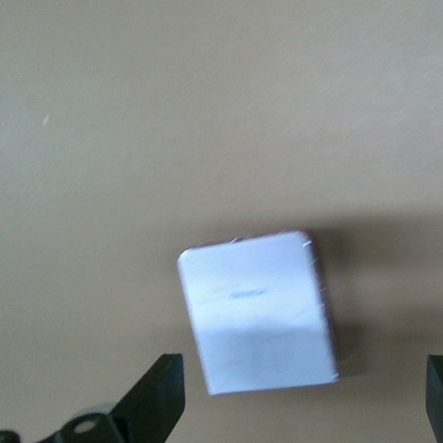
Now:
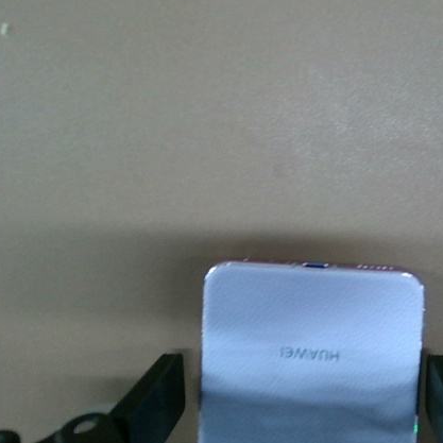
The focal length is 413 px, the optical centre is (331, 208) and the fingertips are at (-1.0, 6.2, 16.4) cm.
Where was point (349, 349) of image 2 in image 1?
[270, 286]
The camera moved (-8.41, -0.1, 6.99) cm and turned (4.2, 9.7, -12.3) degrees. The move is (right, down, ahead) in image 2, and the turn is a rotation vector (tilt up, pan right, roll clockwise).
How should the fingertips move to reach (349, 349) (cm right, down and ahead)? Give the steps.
Same point in image 1: (270, 286)
Lens distortion: small
With the camera's turn undone = (270, 286) rotated by (-4.2, -9.7, 12.3) degrees = (175, 298)
Disparity in x = 175 - 349 = -174 px
Pixels from centre = 175 - 331 = -156 px
Depth = (focal length * move right - pixels from centre * move ahead) / disparity = (413 * (-8.41) - (-156) * 6.99) / (-174) = (-3473.33 - (-1090.44)) / (-174) = -2382.89 / (-174) = 13.7 cm
Right of the camera = (x - centre x) * depth / focal length = (349 - 331) * 13.7 / 413 = 0.6 cm
Down from the camera = (y - centre y) * depth / focal length = (349 - 208) * 13.7 / 413 = 4.7 cm
Offset = (right, down, depth) - fingertips = (0.6, 4.7, 13.7) - (-1.0, 6.2, 16.4) = (1.6, -1.5, -2.7) cm
If I closed now, would that point be between the fingertips? maybe
